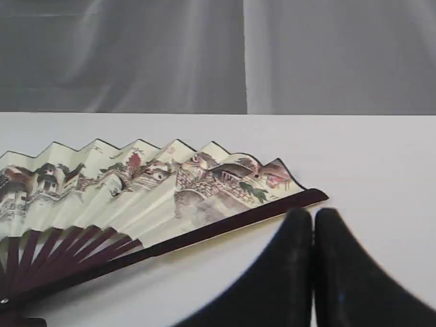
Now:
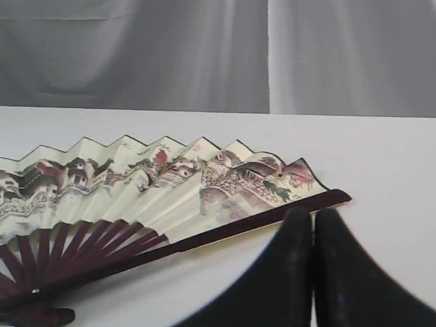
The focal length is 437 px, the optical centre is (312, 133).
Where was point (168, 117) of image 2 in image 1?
[141, 120]
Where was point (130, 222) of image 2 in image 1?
[102, 228]
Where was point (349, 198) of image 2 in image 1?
[326, 197]
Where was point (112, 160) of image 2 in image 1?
[83, 165]
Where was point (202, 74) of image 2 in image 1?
[177, 76]
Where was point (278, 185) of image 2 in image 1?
[254, 186]
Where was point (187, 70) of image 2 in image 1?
[162, 71]
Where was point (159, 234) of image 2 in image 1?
[133, 239]
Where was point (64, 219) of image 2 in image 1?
[33, 226]
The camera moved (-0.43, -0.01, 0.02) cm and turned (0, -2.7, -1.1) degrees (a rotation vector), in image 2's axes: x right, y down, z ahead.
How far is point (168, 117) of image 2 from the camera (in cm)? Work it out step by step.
Match in image 1: (141, 120)
Lens distortion: small
Corrected for the turn = (141, 120) rotated by (0, 2.7, 1.1) degrees = (165, 117)
Parallax in x = 165 − 168 = -3 px, too small to triangulate
Estimated depth ≈ 71.5 cm
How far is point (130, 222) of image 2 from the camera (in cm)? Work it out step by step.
Match in image 1: (102, 228)
Lens distortion: small
Corrected for the turn = (102, 228) rotated by (0, 2.7, 1.1) degrees = (125, 222)
Parallax in x = 125 − 130 = -5 px, too small to triangulate
Estimated depth ≈ 43.9 cm
